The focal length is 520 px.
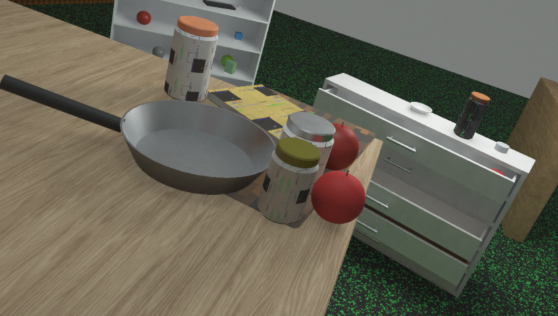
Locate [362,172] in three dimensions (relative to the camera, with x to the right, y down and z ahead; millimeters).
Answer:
(151, 25, 938)

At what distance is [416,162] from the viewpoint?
1.856 meters

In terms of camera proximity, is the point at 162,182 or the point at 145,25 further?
the point at 145,25

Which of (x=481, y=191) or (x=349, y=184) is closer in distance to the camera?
(x=349, y=184)

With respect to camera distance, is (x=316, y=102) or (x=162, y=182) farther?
(x=316, y=102)

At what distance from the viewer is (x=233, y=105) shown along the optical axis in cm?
100.3

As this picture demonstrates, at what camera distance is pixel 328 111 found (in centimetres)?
191.0

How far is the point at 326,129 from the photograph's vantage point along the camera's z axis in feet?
2.620

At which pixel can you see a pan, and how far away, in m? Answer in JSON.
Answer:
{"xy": [176, 139], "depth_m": 0.848}

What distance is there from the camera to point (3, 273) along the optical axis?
0.521 metres

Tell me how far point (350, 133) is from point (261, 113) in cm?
20.3

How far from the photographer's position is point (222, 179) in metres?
0.708

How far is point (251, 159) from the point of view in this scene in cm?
85.5

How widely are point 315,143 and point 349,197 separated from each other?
10.7cm

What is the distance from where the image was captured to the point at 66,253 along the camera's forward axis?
56.8 cm

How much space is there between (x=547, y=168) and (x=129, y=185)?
2062 millimetres

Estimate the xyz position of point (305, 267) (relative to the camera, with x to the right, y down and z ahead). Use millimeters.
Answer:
(34, 138, 657)

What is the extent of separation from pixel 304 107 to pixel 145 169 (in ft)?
1.609

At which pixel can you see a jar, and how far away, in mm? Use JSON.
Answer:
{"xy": [288, 180], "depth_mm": 686}
